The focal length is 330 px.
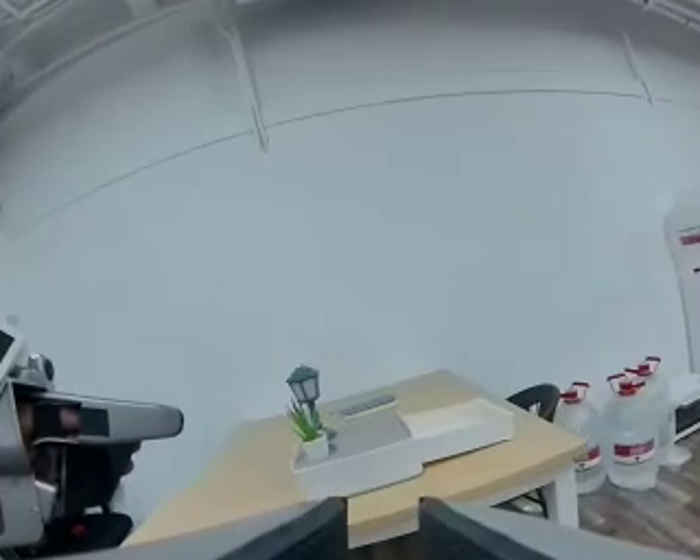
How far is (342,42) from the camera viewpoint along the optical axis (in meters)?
1.782

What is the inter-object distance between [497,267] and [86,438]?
1683 millimetres

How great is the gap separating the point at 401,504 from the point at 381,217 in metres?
1.315

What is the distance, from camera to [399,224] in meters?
1.604

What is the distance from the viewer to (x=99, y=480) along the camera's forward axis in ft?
0.671

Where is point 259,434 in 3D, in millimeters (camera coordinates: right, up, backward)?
(-366, -591, -1180)

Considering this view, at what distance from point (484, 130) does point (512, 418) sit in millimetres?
1609

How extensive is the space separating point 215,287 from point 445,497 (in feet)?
4.562

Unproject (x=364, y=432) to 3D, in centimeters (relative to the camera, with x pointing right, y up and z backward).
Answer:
(2.9, -34.5, -69.7)

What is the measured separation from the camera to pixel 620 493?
3.442ft

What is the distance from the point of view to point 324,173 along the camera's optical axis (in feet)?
5.395

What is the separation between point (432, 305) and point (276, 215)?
2.833 ft

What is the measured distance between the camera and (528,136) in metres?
1.698

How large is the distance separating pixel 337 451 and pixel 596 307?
5.533ft

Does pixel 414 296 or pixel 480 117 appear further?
pixel 480 117

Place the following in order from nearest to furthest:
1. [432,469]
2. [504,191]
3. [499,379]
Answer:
[432,469] < [499,379] < [504,191]

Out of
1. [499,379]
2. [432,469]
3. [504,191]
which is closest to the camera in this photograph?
[432,469]

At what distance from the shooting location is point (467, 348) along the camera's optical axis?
59.37 inches

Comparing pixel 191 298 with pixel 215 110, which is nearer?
pixel 191 298

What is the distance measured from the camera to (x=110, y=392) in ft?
4.848

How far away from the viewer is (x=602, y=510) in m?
0.993

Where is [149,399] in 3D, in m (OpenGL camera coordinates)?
(-1.025, -0.565, -1.473)
